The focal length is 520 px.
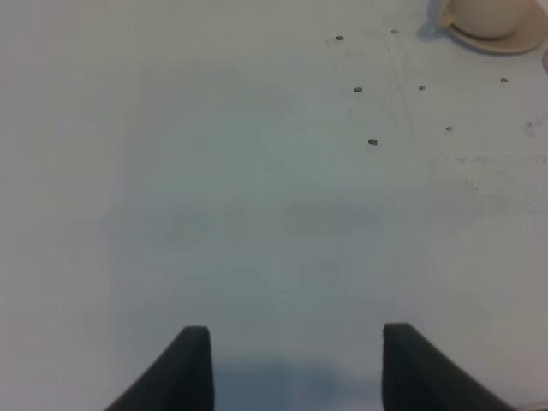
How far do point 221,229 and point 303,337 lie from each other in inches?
3.71

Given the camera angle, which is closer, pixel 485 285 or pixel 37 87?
pixel 485 285

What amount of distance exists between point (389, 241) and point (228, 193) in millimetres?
120

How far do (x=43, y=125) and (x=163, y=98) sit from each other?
0.09 m

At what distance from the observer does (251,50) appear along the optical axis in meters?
0.46

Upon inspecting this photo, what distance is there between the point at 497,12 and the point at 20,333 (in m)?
0.46

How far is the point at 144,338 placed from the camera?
0.32m

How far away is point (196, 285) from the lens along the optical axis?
340mm

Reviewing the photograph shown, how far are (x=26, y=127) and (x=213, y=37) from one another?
0.18 meters

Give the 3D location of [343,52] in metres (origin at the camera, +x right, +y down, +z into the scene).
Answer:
(0.062, -0.134, 0.466)

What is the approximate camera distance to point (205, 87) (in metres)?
0.44

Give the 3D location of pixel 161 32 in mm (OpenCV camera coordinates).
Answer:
(-101, -154, 472)

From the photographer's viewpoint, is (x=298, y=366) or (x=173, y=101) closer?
(x=298, y=366)

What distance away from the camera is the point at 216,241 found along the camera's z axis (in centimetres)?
35.9

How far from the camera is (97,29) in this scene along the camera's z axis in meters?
0.47

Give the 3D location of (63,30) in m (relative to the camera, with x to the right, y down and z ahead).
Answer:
(-0.187, -0.154, 0.469)

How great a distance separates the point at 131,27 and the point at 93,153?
14.3 centimetres

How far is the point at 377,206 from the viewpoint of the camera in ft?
1.24

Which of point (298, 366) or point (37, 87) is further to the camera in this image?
point (37, 87)

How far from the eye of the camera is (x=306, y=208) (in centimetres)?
37.6

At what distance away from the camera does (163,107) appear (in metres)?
0.42
